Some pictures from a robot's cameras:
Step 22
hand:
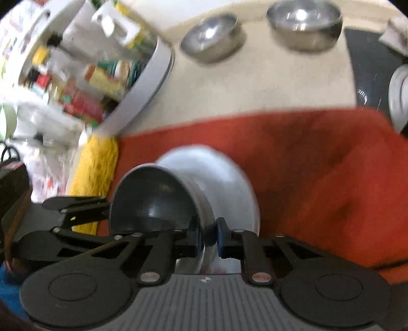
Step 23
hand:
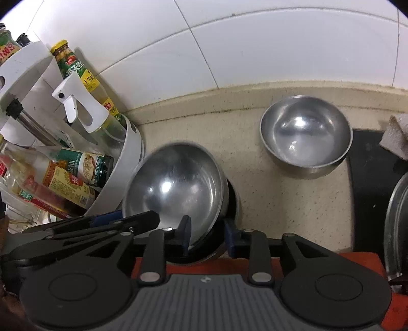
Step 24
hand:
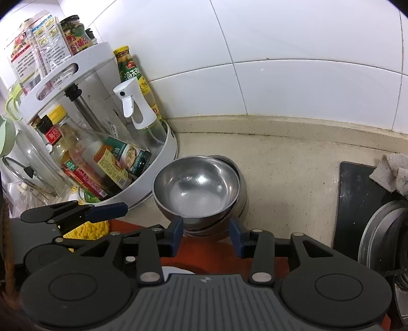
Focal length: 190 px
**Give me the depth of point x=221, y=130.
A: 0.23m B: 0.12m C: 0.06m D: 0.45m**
D

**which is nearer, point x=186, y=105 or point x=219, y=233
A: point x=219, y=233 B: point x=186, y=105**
A

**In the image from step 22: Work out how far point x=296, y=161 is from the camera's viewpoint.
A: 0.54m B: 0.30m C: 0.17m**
C

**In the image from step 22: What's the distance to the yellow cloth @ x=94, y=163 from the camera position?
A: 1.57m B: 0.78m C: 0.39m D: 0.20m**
C

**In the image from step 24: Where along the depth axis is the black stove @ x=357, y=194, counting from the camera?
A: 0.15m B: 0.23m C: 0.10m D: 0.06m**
B

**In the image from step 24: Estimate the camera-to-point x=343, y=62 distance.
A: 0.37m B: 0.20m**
B

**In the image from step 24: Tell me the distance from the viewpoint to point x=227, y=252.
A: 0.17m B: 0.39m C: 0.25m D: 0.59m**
C

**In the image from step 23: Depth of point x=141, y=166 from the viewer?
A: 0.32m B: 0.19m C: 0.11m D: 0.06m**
B

